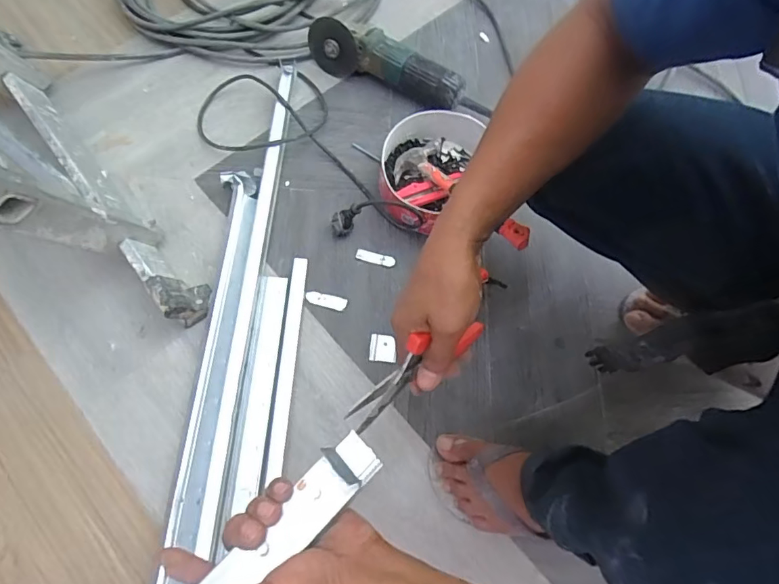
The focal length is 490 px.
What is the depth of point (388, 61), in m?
0.774
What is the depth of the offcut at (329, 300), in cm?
70.3
